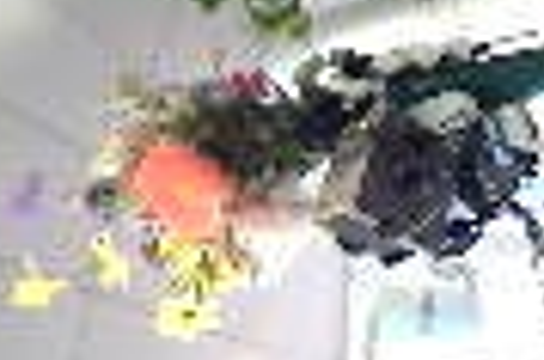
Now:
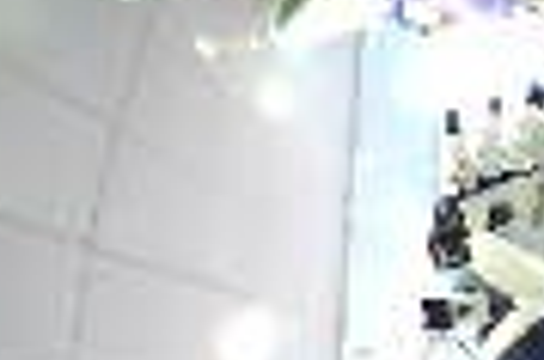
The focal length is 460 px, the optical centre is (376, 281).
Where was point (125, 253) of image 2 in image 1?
[124, 299]
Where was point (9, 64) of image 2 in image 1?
[11, 108]
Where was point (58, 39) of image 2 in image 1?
[60, 85]
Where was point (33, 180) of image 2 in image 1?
[34, 224]
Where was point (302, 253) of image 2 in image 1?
[302, 298]
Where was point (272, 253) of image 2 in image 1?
[271, 298]
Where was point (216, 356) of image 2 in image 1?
out of view
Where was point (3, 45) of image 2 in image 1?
[5, 89]
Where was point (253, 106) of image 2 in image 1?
hidden
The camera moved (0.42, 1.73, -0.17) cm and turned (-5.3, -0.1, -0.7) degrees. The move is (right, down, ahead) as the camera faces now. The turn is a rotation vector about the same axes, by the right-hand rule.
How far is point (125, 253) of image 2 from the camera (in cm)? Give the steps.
Match in image 1: (124, 299)
Lens distortion: too large to triangulate
Depth by eye ≈ 197.3 cm
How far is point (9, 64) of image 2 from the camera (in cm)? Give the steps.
Match in image 1: (11, 108)
Lens distortion: too large to triangulate
Depth by eye ≈ 142.5 cm
